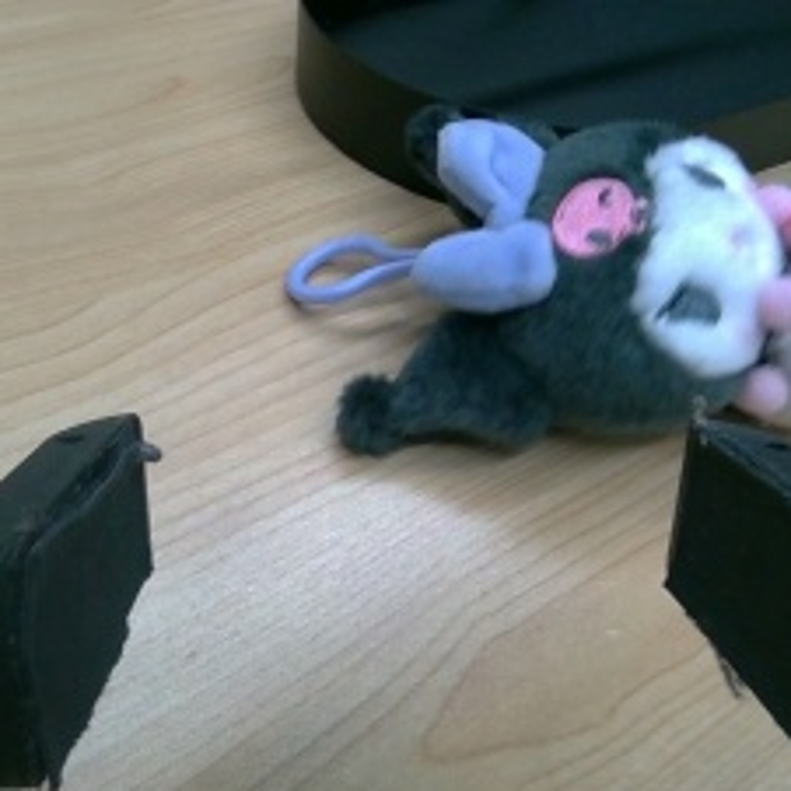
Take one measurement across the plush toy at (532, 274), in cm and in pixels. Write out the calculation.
True span ≈ 10.9 cm
Endpoints: (288, 287), (781, 262)
Span in the image = √((781 - 288)² + (287 - 262)²) = 494 px
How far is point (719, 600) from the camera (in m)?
0.086
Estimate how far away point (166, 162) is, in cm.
22.9
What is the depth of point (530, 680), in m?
0.139
